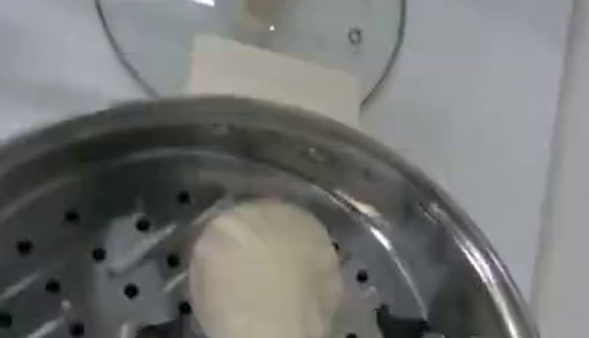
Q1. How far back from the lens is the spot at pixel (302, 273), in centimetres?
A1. 20.6 centimetres.

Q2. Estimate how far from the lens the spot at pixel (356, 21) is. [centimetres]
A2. 46.0 centimetres.

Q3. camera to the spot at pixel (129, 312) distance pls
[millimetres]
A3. 217 millimetres.

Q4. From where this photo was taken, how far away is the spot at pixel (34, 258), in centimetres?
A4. 20.8 centimetres.

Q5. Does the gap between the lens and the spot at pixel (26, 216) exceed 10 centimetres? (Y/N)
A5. Y.

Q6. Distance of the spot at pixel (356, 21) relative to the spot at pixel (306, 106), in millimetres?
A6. 279 millimetres.

